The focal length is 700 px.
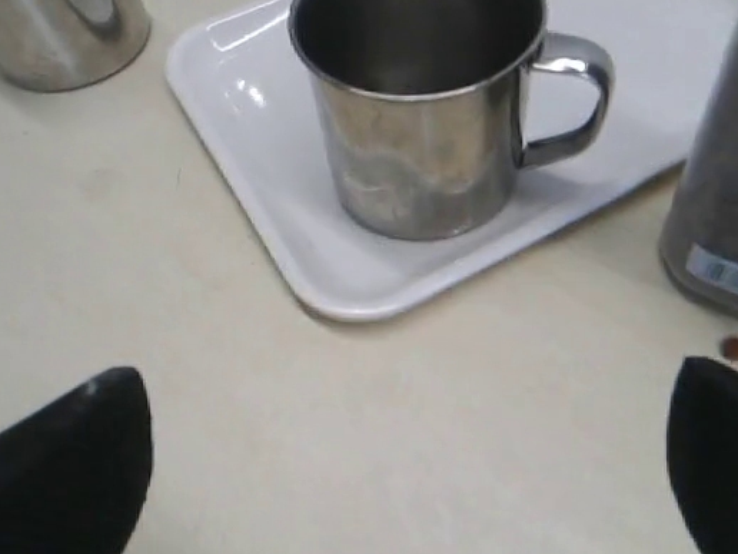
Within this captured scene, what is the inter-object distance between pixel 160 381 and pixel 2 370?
0.203 ft

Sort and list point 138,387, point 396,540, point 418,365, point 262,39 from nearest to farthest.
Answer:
point 138,387 < point 396,540 < point 418,365 < point 262,39

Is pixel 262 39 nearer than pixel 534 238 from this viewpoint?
No

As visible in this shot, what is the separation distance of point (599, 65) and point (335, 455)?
0.510 feet

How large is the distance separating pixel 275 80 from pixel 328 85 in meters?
0.124

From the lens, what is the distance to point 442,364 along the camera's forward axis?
0.822 ft

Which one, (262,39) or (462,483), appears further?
(262,39)

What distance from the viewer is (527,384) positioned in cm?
24.3

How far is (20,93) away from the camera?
0.358m

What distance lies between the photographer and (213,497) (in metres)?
0.233

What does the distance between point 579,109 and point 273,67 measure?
0.148 m

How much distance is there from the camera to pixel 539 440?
0.232m

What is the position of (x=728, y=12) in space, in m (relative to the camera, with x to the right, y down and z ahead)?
(0.176, -0.129, 0.339)

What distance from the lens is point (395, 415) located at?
0.242 meters

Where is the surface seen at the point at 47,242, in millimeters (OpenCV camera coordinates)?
(-134, -15, 301)

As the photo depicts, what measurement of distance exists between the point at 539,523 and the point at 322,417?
7.8 cm

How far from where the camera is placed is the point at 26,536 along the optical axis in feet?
0.283

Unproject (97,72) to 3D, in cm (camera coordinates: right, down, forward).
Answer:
(-13.4, -10.1, 35.0)

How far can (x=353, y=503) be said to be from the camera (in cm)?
22.7

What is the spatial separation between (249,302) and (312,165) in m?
0.071

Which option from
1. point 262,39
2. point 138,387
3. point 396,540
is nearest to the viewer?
point 138,387

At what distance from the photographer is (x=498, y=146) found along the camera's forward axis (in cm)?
24.5

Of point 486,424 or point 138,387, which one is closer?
point 138,387
